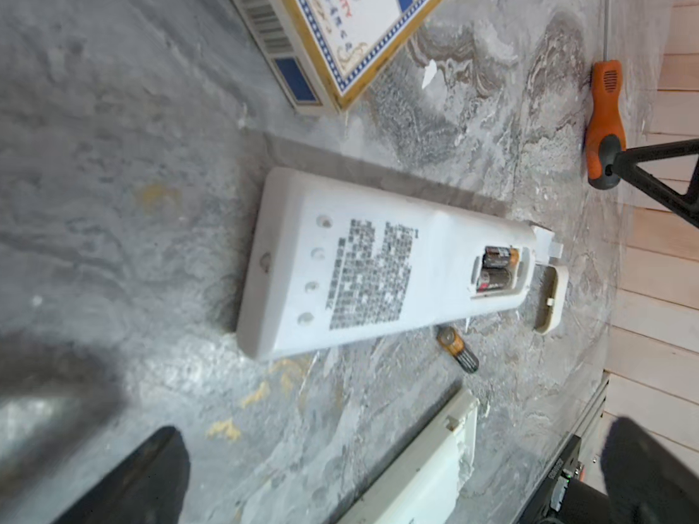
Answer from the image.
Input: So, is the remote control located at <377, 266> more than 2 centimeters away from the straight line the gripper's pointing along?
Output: no
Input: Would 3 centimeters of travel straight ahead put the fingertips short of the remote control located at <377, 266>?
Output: yes
